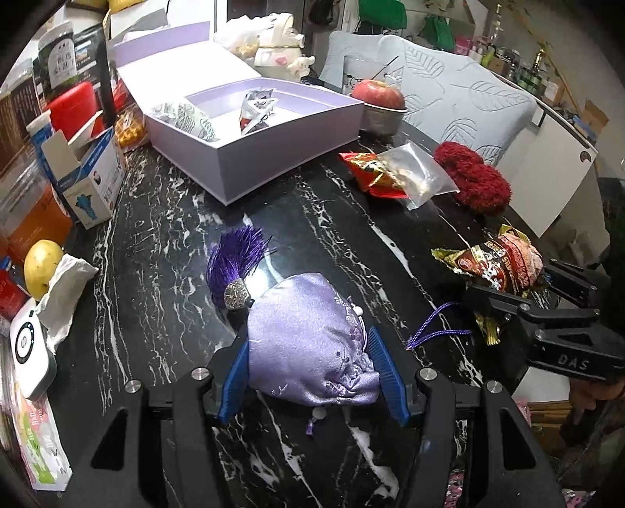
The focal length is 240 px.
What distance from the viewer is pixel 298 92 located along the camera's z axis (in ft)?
1.034

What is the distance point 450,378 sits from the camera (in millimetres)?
129

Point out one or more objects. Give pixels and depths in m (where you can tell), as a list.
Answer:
- black marble table [156, 254]: 0.168 m
- pale cushioned chair [461, 102]: 0.364 m
- purple tassel [234, 262]: 0.132 m
- red container [74, 110]
- open lilac box [250, 129]
- lilac satin pouch [309, 344]: 0.095 m

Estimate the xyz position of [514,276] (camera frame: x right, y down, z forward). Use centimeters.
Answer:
(14.1, 0.8, 12.2)

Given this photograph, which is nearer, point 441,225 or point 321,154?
point 441,225

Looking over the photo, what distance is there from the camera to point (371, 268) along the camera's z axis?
177 millimetres

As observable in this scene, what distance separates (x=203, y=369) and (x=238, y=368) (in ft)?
0.045

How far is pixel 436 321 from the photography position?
0.155 m

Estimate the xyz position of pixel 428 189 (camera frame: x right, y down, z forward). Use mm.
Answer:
(126, -80, 226)

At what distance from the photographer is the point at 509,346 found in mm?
142

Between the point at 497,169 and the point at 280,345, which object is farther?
the point at 497,169

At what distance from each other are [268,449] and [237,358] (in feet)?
0.217

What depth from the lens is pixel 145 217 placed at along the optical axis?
191 millimetres

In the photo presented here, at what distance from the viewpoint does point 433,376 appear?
7.2 centimetres

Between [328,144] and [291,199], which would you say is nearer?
[291,199]

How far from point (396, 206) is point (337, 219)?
6.7 cm

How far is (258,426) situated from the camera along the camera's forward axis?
0.357 feet

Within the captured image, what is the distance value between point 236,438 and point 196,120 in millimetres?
337
